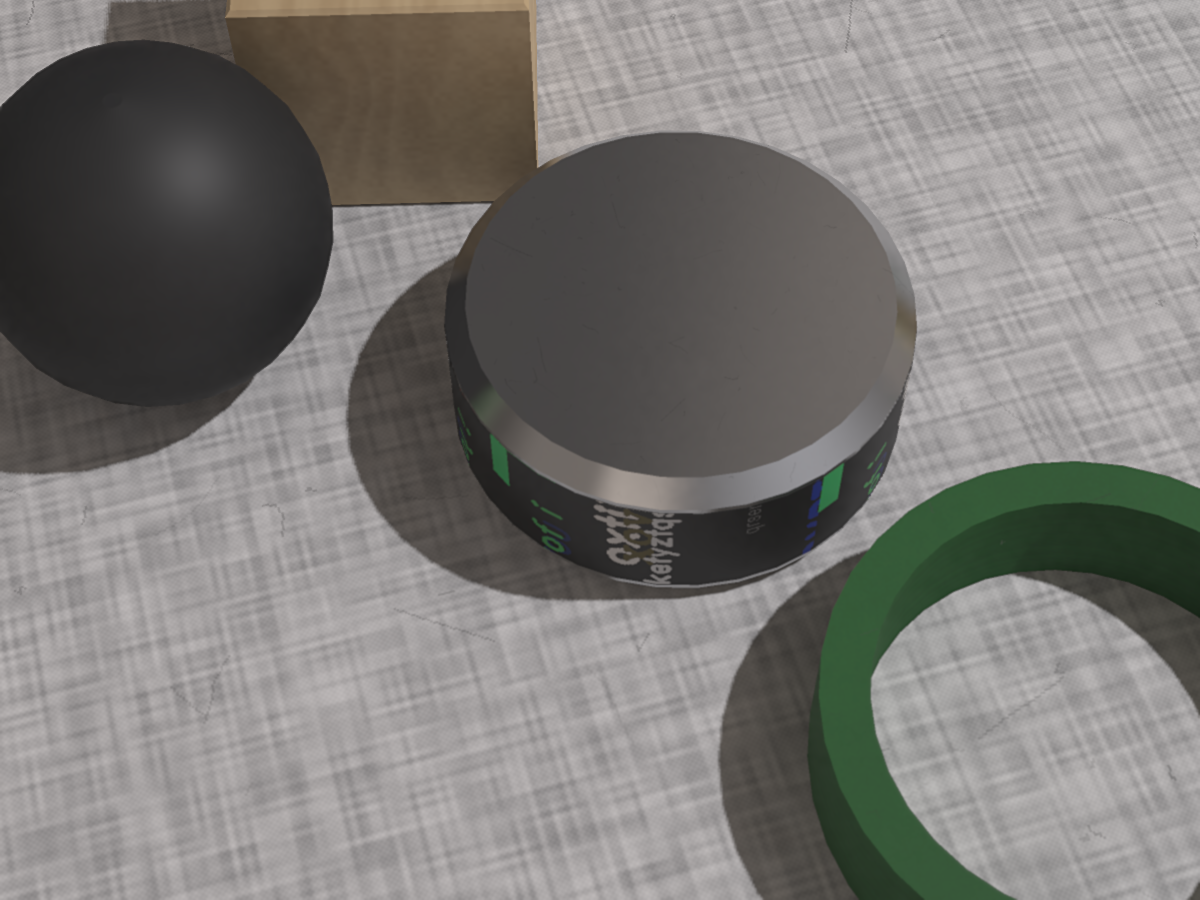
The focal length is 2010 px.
Query: distance from the block @ column 402, row 91 to the point at column 602, row 472? Give it in centimeters. Roughly is fine. Just the number.
Result: 9
Query: What depth would a depth sensor at the camera report for the block @ column 402, row 91? Give it in centimeters. Roughly is fine. Just the number.
Result: 39
Query: Range to the can @ column 679, row 356? Give it in centimeters. Roughly is fine. Just the number.
Result: 35
Query: How far is the ball @ column 156, row 223 from me, looking through this camera? Give it in centimeters. Roughly is fine. Just the number.
Result: 34
Query: Along the optical axis, what's the offset from the point at column 703, row 396 to the point at column 433, row 161? Give it in centimeters. Roughly is fine. Just the number.
Result: 6
